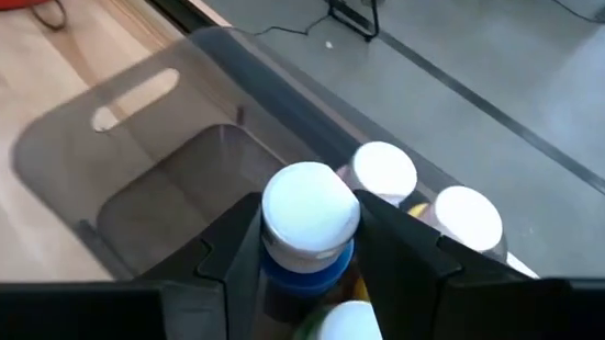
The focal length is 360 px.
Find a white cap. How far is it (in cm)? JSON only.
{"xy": [382, 173], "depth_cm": 14.3}
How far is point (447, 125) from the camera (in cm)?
144.2
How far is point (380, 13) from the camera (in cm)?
182.0
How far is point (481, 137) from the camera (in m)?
1.433
